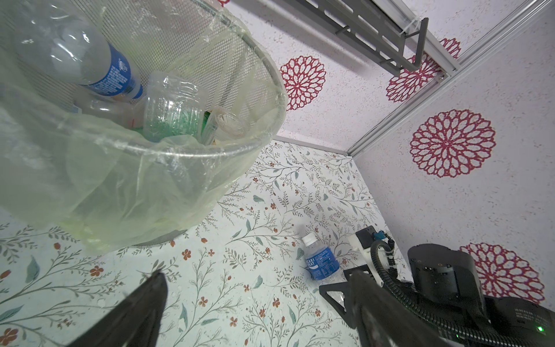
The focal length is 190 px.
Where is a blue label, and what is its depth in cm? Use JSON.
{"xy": [322, 264], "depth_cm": 41.1}
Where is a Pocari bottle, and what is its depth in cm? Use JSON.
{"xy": [60, 44], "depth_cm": 18.2}
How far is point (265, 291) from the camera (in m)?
0.380
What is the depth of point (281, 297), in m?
0.388
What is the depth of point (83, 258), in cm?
28.5
